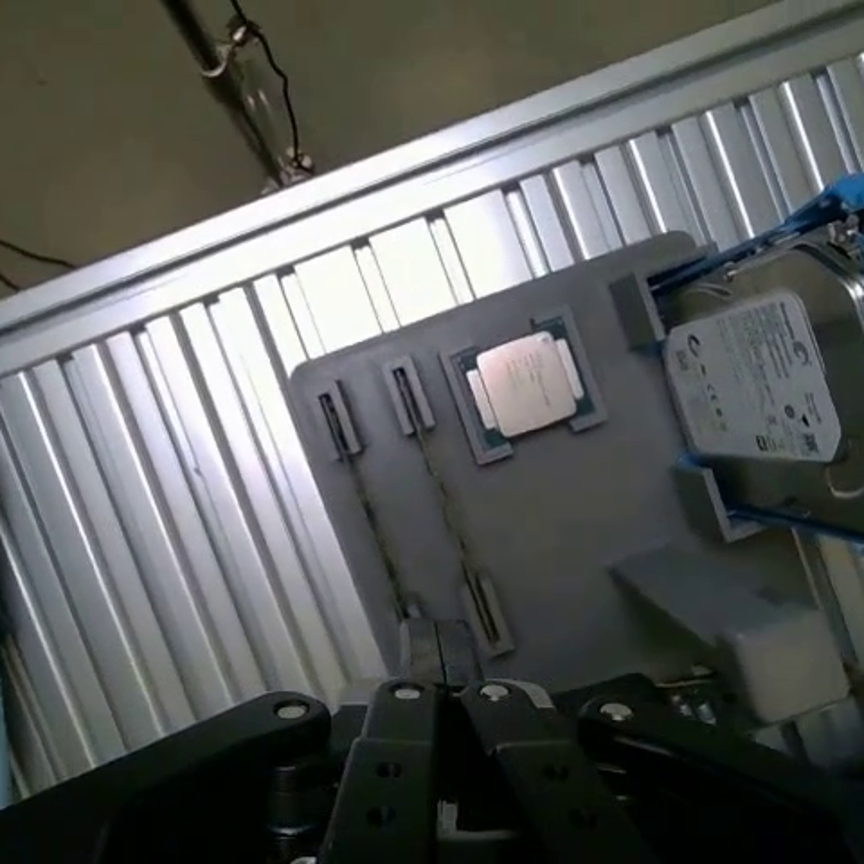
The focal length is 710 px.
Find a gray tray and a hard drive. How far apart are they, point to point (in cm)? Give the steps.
Gray tray: pixel (582, 522), depth: about 34.5 cm
Hard drive: pixel (787, 405), depth: about 24.7 cm
Offset in the image plane: about 6.9 cm
Depth offset = 34.5 - 24.7 = 9.8 cm
Total distance = sqrt(offset in the image plane^2 + depth offset^2) = sqrt(6.9^2 + 9.8^2) = 12.0 cm
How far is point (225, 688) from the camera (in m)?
0.362
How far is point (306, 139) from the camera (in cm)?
119.6
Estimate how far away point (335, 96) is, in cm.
119.5
